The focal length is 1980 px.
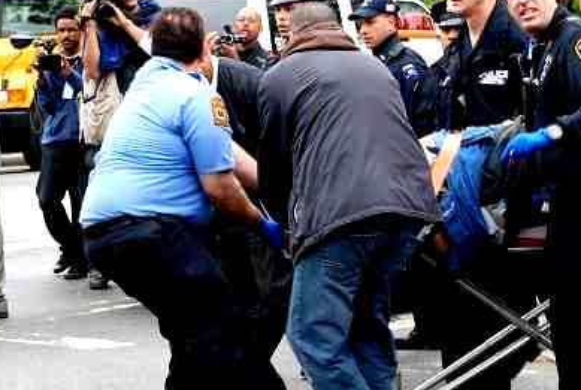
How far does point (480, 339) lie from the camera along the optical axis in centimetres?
821

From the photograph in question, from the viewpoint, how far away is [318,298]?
702 centimetres

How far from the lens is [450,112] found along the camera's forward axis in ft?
26.8

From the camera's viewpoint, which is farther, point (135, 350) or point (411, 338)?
point (135, 350)

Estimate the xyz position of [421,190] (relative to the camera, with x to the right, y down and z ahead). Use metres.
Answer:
(0.47, -0.02, 7.07)

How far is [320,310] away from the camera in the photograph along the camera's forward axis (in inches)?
276

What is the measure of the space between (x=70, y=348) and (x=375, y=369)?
3766mm

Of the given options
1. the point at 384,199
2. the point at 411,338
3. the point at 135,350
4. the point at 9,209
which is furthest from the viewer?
the point at 9,209

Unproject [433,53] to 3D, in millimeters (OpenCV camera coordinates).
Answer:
(1814, -1795, 25049)

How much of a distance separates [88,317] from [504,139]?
5157 mm

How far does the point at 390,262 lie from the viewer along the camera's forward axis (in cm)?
716

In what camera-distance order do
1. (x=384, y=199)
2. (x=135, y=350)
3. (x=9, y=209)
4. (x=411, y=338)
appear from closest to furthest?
(x=384, y=199)
(x=411, y=338)
(x=135, y=350)
(x=9, y=209)

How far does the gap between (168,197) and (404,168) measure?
3.09 feet

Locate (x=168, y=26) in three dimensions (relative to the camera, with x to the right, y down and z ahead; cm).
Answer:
(-47, -65, 760)

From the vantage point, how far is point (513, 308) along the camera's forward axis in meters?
8.10

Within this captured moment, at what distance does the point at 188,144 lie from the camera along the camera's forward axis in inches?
291

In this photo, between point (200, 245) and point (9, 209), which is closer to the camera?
point (200, 245)

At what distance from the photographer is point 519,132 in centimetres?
749

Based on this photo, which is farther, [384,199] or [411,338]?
[411,338]

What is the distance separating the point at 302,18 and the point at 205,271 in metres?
1.01

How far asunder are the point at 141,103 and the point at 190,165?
30cm

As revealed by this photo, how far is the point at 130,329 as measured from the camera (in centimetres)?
1151

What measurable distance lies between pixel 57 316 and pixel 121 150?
15.7 ft
